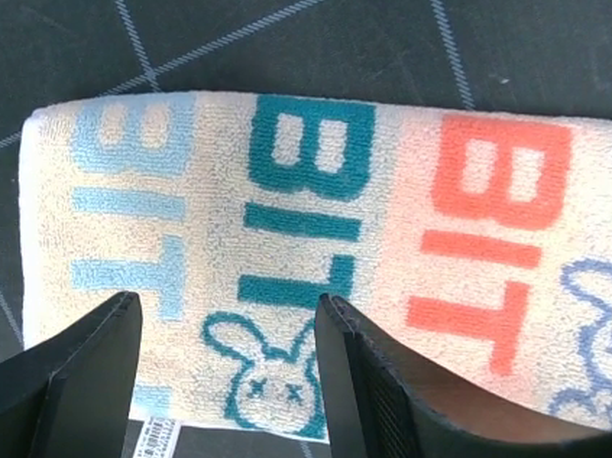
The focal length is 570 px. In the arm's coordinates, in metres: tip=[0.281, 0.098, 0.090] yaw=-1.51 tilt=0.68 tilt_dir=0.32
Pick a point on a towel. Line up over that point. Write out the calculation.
Towel: at (521, 249)
Going straight down, the gripper lands at: (261, 258)
Offset right in the image ~ 0.088 m
Offset up in the image ~ 0.007 m
Image right, in the arm's axes = (cos(yaw), sin(yaw)) = (cos(-1.51), sin(-1.51)) = (0.061, -0.998)
Image up, in the arm's axes = (-sin(yaw), cos(yaw)) = (0.998, 0.061)
Move = offset right * image right + offset up * image up = 0.088 * (0.061, -0.998) + 0.007 * (0.998, 0.061) = (0.012, -0.087) m
New position = tip + move = (0.281, 0.098) + (0.012, -0.087) = (0.293, 0.011) m
Distance to move = sqrt(0.012**2 + (-0.087)**2) = 0.088 m
Lined up to begin with (within 0.02 m)? 0.088 >= 0.02, so no
